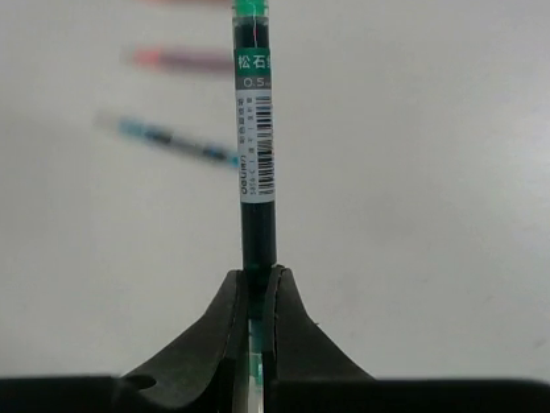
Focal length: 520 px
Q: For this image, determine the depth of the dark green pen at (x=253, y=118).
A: Approximately 0.128 m.
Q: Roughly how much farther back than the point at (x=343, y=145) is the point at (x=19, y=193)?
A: Approximately 0.100 m.
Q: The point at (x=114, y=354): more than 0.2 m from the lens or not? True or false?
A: True.
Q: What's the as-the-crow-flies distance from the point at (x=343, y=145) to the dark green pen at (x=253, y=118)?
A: Approximately 0.213 m.
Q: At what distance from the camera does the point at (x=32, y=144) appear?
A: Approximately 0.438 m.
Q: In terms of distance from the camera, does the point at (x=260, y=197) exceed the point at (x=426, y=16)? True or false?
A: False.
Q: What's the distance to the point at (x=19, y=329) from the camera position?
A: Approximately 0.414 m.
